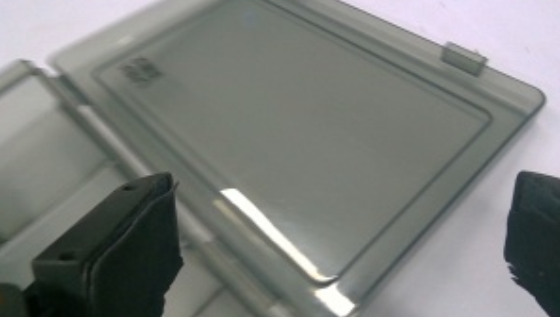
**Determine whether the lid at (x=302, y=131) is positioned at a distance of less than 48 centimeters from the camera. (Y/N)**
Y

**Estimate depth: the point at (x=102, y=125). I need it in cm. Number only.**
17.5

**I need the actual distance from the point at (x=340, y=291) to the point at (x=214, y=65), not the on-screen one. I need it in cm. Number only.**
14.8

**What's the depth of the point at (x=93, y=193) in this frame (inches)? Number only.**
8.1

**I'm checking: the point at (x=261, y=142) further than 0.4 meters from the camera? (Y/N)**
N

